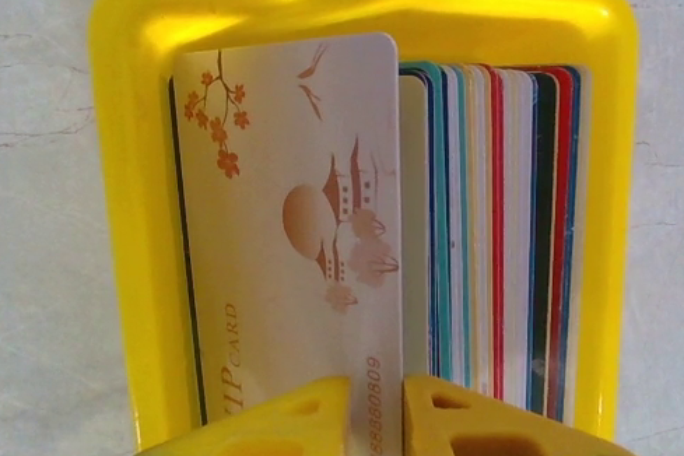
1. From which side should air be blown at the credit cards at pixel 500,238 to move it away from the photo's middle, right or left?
left
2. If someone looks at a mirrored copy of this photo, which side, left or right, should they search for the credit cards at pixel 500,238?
left
